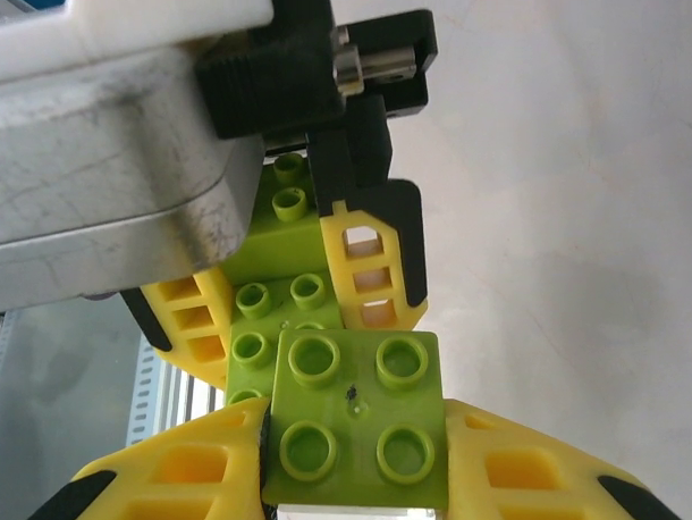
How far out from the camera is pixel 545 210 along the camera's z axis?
261 millimetres

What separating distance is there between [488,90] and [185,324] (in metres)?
0.274

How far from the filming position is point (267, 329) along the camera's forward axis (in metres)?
0.124

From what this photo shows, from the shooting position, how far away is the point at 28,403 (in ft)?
1.829

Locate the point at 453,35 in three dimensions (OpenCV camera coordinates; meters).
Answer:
(0.085, -0.177, 0.351)

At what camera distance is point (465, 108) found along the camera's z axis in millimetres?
320

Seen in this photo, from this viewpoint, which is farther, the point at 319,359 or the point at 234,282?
the point at 234,282

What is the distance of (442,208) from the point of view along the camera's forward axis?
0.302 m

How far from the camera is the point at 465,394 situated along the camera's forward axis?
9.89 inches

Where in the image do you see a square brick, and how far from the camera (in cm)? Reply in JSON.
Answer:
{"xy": [356, 418], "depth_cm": 8.0}

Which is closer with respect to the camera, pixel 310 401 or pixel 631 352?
pixel 310 401

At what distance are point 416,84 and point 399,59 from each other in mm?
20

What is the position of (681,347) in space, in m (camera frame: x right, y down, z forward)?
(0.155, 0.041, 0.203)

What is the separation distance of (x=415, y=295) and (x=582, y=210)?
17.2 centimetres

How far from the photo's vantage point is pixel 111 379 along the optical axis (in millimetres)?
467

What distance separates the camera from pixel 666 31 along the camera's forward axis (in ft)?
0.840

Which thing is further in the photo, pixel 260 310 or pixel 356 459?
pixel 260 310

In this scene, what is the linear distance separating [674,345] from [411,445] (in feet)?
0.631
